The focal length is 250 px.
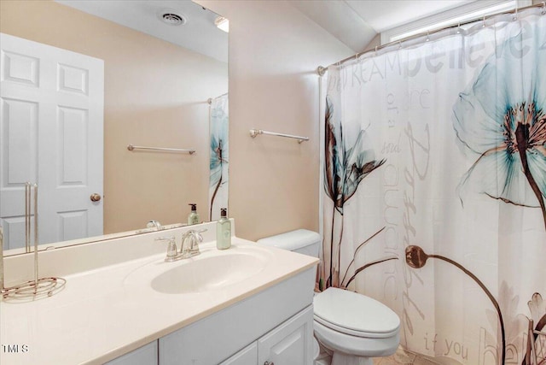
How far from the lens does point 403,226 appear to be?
5.12ft

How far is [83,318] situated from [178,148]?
0.73 metres

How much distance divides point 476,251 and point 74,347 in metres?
1.70

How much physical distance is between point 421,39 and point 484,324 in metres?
1.62

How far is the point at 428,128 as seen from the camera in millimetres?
1459

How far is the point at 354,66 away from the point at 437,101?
0.59 metres

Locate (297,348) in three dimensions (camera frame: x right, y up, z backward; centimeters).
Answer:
(9, -62, -95)

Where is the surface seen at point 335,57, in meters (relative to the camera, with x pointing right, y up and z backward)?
(0.52, 1.03, -2.10)

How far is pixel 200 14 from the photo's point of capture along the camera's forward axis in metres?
1.22

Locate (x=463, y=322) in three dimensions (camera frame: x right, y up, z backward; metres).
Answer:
(1.05, -0.77, -1.41)

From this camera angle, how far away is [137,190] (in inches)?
40.8

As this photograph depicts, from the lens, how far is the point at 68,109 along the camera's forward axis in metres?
0.86

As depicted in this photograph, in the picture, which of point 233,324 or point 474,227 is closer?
point 233,324

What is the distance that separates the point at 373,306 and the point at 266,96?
1.34 metres

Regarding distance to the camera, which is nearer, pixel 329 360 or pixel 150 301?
pixel 150 301

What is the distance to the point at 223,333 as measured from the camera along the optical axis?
70cm

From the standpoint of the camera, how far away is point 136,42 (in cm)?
102

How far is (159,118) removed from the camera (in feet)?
3.57

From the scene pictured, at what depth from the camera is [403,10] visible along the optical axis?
1.86 metres

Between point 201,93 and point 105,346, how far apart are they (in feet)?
3.44

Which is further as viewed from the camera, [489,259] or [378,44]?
[378,44]

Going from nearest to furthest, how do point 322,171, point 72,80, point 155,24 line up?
point 72,80 → point 155,24 → point 322,171

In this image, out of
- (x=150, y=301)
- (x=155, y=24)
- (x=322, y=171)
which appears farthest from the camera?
(x=322, y=171)
